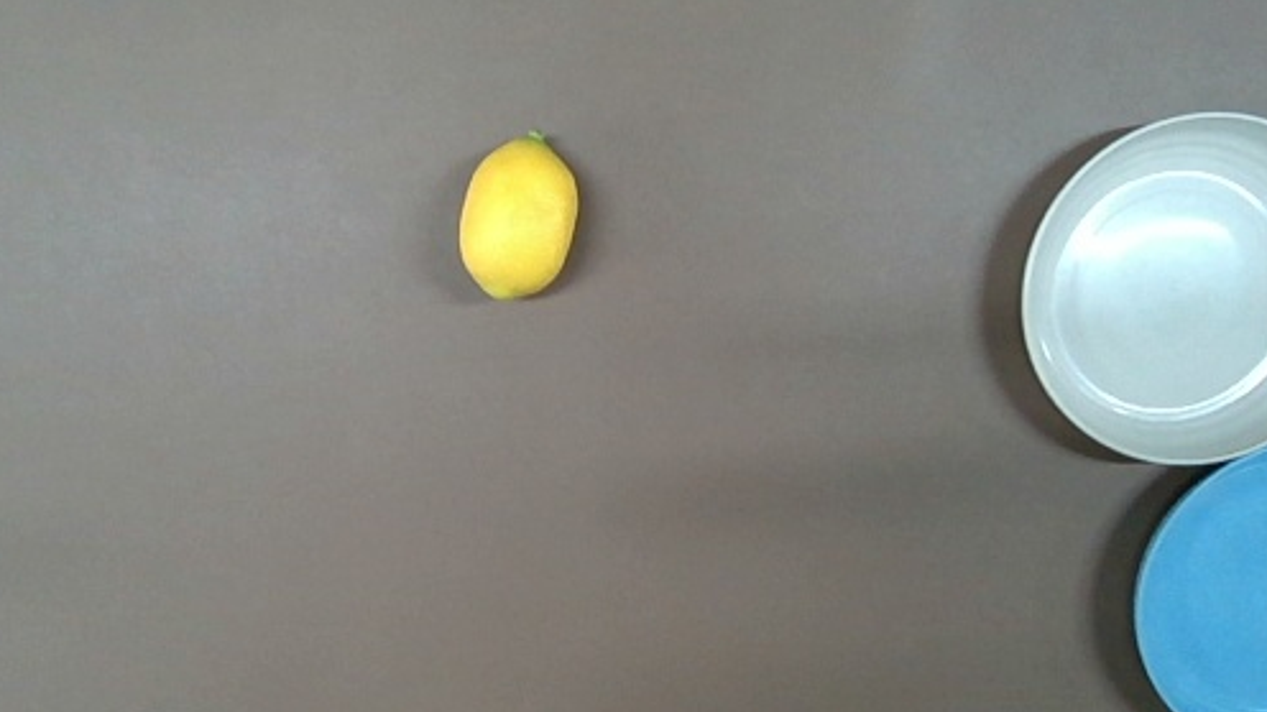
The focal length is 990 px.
To place the lemon at the plate located at <1181, 256>, which direction across the image would it travel, left or right? Return JSON.
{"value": "right"}
Is the lemon narrower than a width of 100 mm? Return JSON.
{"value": true}
